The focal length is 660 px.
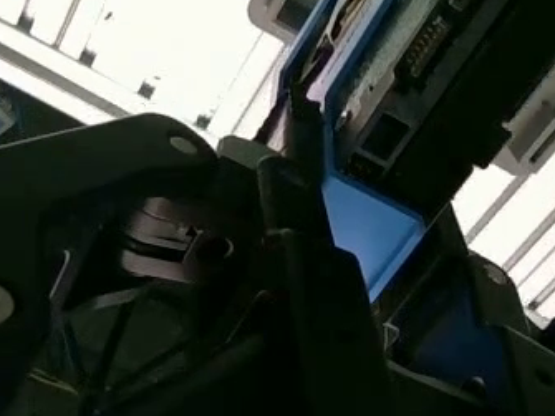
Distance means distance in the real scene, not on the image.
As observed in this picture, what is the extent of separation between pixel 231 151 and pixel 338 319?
1.79 inches

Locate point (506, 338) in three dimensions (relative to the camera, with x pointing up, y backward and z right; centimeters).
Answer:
(-2.0, -9.7, 3.4)

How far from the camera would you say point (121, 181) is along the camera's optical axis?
0.310 feet

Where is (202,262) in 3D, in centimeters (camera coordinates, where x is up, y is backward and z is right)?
(-0.9, -10.9, -1.2)

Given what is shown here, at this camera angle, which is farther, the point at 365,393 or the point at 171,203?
the point at 171,203

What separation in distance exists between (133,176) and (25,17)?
343 mm

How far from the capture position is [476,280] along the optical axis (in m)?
0.118

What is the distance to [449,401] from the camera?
8.8 cm

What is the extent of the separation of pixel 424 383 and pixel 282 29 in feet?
1.047

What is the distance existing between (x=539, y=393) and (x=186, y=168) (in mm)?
61

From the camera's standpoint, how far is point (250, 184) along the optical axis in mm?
114

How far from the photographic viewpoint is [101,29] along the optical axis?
399 millimetres

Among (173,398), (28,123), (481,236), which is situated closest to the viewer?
(173,398)

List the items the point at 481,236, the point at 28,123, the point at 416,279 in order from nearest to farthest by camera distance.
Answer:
the point at 416,279 < the point at 481,236 < the point at 28,123

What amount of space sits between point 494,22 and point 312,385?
2.57 inches

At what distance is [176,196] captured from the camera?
10.5 cm

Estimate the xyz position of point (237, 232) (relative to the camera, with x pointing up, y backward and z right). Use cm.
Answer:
(-0.4, -10.9, -0.6)

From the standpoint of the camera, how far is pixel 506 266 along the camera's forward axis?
467 millimetres

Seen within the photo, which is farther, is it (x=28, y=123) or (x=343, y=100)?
(x=28, y=123)

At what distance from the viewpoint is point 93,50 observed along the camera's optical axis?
0.406 metres

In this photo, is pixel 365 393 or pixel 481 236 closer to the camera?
pixel 365 393

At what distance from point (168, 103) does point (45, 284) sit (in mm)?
355

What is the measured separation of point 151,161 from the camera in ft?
0.329
